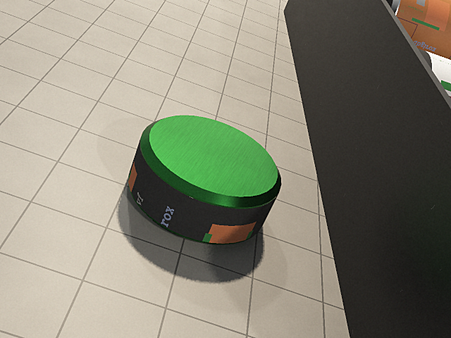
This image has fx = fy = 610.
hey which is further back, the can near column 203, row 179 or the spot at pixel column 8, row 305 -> The can near column 203, row 179
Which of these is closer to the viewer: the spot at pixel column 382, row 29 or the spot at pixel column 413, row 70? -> The spot at pixel column 413, row 70
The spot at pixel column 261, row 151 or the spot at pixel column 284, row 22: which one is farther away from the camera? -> The spot at pixel column 284, row 22
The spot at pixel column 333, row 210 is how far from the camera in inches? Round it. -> 15 inches
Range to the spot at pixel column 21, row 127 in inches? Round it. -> 14 inches
